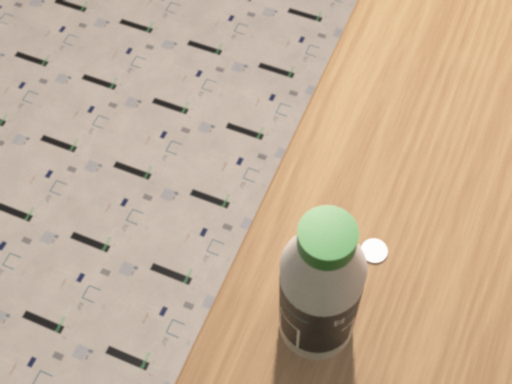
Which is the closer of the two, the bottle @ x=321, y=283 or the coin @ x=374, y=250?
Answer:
The bottle
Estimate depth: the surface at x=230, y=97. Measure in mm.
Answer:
1423 mm
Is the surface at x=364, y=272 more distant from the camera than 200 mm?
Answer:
Yes
